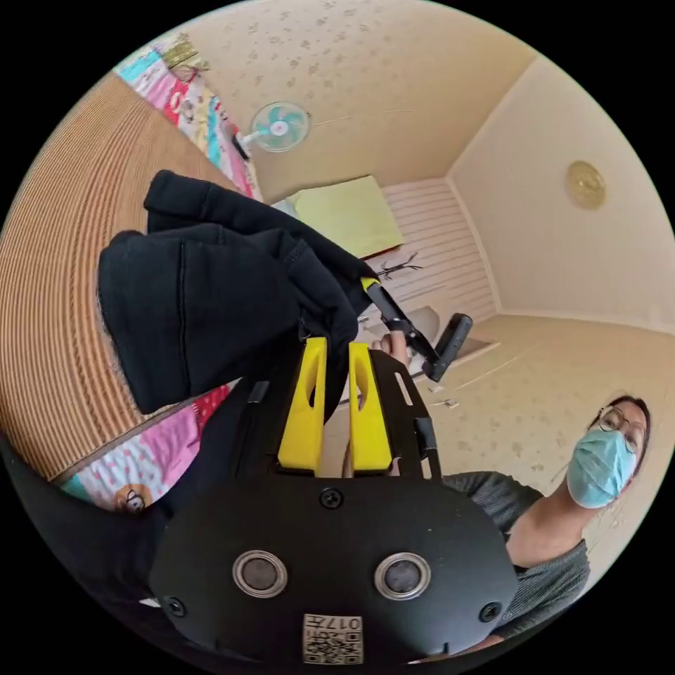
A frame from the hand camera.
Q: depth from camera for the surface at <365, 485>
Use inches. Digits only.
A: 1.9
